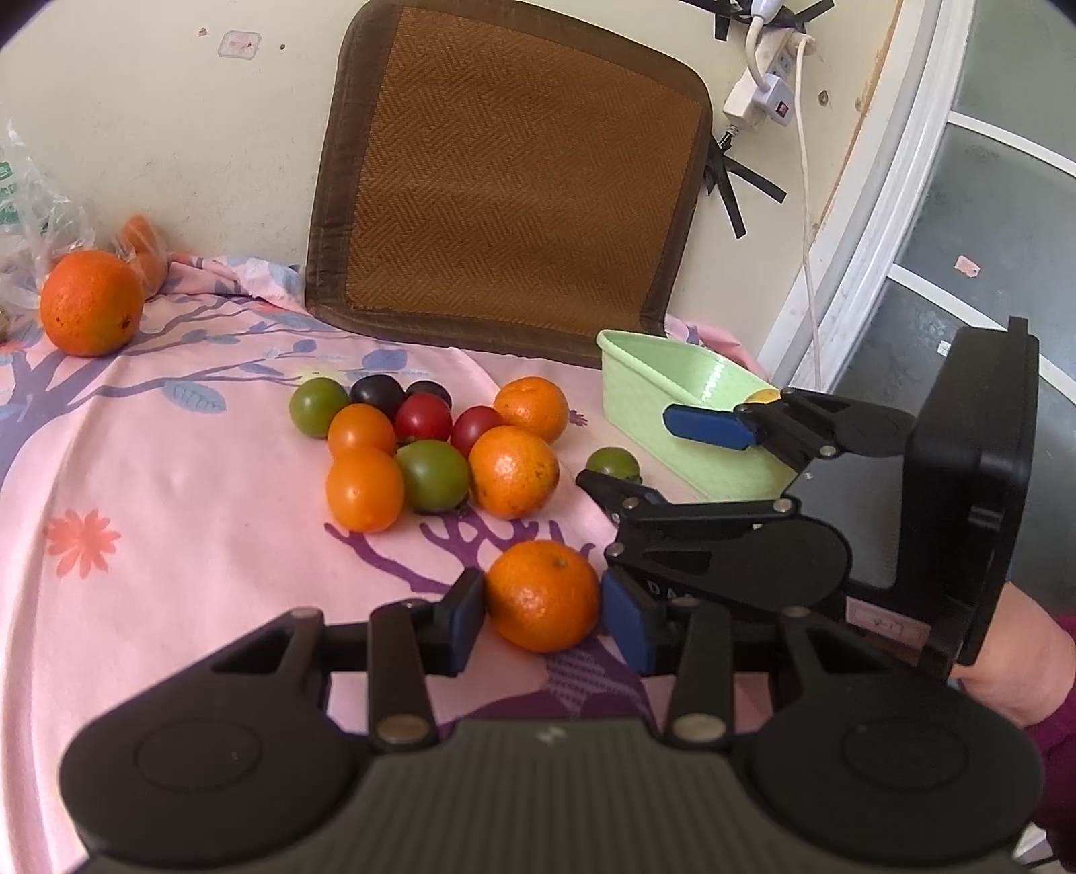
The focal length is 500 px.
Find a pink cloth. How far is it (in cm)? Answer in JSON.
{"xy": [166, 520], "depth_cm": 14.0}
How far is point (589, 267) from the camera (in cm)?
48.6
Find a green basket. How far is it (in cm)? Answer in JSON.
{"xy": [647, 374], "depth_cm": 29.5}
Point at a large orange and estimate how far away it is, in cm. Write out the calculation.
Position in the image: (539, 587)
Edge pixels: (542, 540), (542, 652)
Size in pixels = 652 - 540 = 112 px
Physical size ≈ 3.5 cm
Distance = focal length × physical size / size in pixels = 500 × 3.5 / 112 = 15.6 cm
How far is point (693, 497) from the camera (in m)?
0.292
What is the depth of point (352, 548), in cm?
16.9
